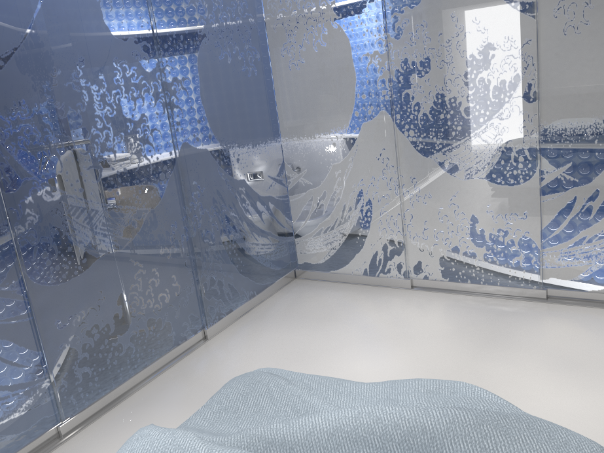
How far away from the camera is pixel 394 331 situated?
341 centimetres

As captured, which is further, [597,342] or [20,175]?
[597,342]

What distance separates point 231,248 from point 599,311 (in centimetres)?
223

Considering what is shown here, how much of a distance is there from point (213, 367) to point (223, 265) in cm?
70

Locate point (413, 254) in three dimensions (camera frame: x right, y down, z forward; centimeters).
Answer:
(75, 19, 391)

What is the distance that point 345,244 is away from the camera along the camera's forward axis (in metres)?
4.13

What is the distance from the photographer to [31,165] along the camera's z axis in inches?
102

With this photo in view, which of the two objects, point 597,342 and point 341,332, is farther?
point 341,332

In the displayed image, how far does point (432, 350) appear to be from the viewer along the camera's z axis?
10.3 feet

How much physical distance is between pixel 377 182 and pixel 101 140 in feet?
5.90

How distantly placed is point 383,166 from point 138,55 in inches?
65.6

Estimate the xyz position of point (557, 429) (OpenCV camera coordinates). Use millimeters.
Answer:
(698, 552, 1593)

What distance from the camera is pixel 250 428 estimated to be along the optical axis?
5.78 feet

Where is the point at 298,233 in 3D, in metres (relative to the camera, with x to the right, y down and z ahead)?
(-0.03, 0.05, 4.32)

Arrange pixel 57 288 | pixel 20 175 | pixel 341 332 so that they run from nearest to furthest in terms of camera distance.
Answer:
pixel 20 175
pixel 57 288
pixel 341 332

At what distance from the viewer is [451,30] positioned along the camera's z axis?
3354 mm

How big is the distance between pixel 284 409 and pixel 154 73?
2.07 m

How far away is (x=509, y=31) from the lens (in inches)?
126

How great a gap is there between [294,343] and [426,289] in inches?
41.4

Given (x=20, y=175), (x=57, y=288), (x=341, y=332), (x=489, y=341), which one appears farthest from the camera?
(x=341, y=332)

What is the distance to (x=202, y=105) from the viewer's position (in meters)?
3.49

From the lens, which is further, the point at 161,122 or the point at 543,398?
the point at 161,122

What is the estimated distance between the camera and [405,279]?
13.0 ft
